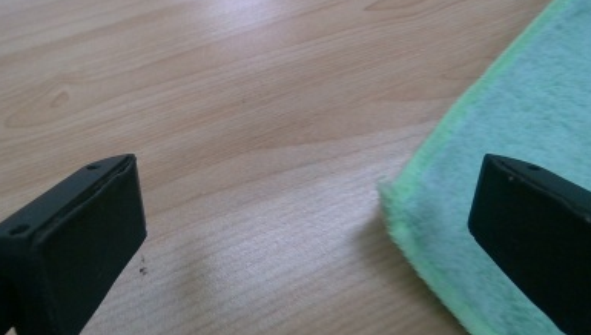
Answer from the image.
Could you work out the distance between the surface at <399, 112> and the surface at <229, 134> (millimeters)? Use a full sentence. In the real scene, the surface at <399, 112> and the surface at <229, 134> are separated by 74 mm, point to point.
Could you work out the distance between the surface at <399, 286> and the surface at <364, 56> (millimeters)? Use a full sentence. In the real scene, the surface at <399, 286> and the surface at <364, 56> are separated by 105 mm, point to point.
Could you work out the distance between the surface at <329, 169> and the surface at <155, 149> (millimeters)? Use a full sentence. In the real scene, the surface at <329, 169> and the surface at <155, 149> are separated by 71 mm, point to point.
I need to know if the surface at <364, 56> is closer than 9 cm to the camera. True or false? False
